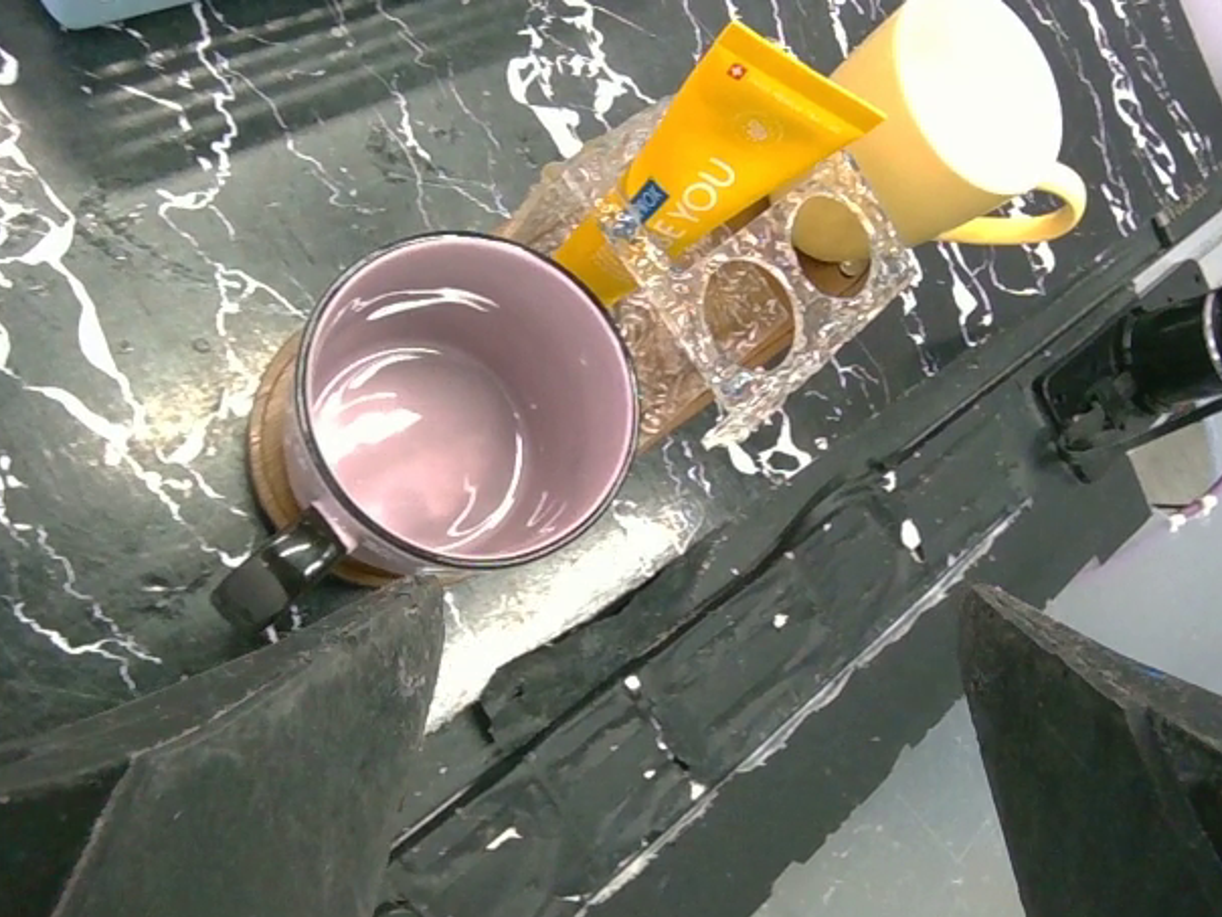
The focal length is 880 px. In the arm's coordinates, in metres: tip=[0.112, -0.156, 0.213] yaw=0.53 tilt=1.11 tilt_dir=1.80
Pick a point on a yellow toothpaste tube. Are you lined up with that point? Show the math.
Yellow toothpaste tube: at (721, 152)
Spot straight below the gripper: (418, 612)
Error right in the image ≈ 0.039 m
Error up in the image ≈ 0.121 m
Image right, in the arm's axes = (cos(yaw), sin(yaw)) = (cos(0.53), sin(0.53)) = (0.863, 0.506)
Image up, in the arm's axes = (-sin(yaw), cos(yaw)) = (-0.506, 0.863)
Move = error right × image right + error up × image up = 0.039 × (0.863, 0.506) + 0.121 × (-0.506, 0.863) = (-0.028, 0.124) m
New position = tip + move = (0.112, -0.156) + (-0.028, 0.124) = (0.084, -0.032) m
Distance to move = √((-0.028)² + 0.124²) = 0.127 m
Lined up (within 0.02 m)? 0.127 ≥ 0.02, so no
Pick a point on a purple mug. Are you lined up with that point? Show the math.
Purple mug: at (466, 395)
Spot straight below the gripper: (418, 612)
Error right in the image ≈ 0.002 m
Error up in the image ≈ 0.073 m
Image right, in the arm's axes = (cos(yaw), sin(yaw)) = (cos(0.53), sin(0.53)) = (0.863, 0.506)
Image up, in the arm's axes = (-sin(yaw), cos(yaw)) = (-0.506, 0.863)
Move = error right × image right + error up × image up = 0.002 × (0.863, 0.506) + 0.073 × (-0.506, 0.863) = (-0.035, 0.064) m
New position = tip + move = (0.112, -0.156) + (-0.035, 0.064) = (0.077, -0.092) m
Distance to move = √((-0.035)² + 0.064²) = 0.073 m
Lined up (within 0.02 m)? 0.073 ≥ 0.02, so no
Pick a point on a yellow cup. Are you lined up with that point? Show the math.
Yellow cup: at (964, 102)
Spot straight below the gripper: (418, 612)
Error right in the image ≈ 0.147 m
Error up in the image ≈ 0.179 m
Image right, in the arm's axes = (cos(yaw), sin(yaw)) = (cos(0.53), sin(0.53)) = (0.863, 0.506)
Image up, in the arm's axes = (-sin(yaw), cos(yaw)) = (-0.506, 0.863)
Move = error right × image right + error up × image up = 0.147 × (0.863, 0.506) + 0.179 × (-0.506, 0.863) = (0.036, 0.229) m
New position = tip + move = (0.112, -0.156) + (0.036, 0.229) = (0.148, 0.073) m
Distance to move = √(0.036² + 0.229²) = 0.232 m
Lined up (within 0.02 m)? 0.232 ≥ 0.02, so no
